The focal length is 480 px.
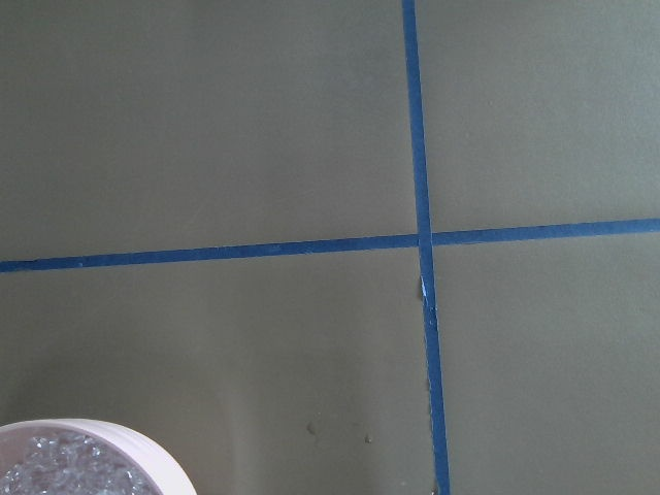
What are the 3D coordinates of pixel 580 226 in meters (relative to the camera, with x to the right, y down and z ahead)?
(0.190, -0.015, 0.364)

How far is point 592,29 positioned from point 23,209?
0.502 meters

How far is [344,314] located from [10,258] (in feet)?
0.977

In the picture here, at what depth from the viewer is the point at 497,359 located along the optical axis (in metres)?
0.361

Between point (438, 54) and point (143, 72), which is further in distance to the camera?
point (143, 72)

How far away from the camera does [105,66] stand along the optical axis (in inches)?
16.76

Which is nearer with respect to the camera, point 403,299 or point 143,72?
point 403,299

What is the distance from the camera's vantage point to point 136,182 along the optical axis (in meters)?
0.411

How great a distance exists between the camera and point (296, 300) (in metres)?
0.384

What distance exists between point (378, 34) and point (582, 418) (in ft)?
1.116

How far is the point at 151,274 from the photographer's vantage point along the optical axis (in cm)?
40.1

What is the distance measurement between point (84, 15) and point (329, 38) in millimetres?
229

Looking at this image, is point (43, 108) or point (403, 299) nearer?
point (403, 299)

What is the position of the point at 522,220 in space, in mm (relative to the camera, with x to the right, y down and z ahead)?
(148, -20, 369)

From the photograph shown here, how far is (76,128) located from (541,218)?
40.1 centimetres

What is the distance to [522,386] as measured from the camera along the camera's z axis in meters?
0.357

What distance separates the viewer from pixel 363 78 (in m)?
0.396

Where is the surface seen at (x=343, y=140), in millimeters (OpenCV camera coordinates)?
(10, -87, 393)

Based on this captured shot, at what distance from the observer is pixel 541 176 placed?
1.217ft

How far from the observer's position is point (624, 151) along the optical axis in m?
0.366

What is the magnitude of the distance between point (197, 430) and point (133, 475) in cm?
5.6
